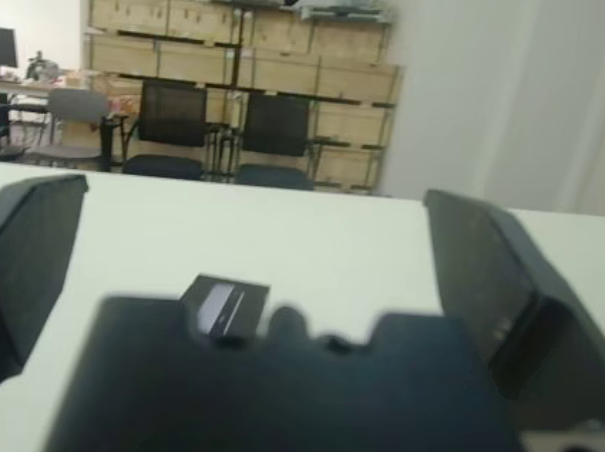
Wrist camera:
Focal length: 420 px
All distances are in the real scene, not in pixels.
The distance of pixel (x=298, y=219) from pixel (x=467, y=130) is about 2.42 m.
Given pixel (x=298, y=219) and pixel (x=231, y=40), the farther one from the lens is pixel (x=231, y=40).
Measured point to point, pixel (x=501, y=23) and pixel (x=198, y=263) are 2.72 m apart.
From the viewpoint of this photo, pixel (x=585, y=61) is 2.53 m away.
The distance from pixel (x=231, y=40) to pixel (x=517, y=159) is 1.91 m.
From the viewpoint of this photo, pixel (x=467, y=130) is 2.66 m away.
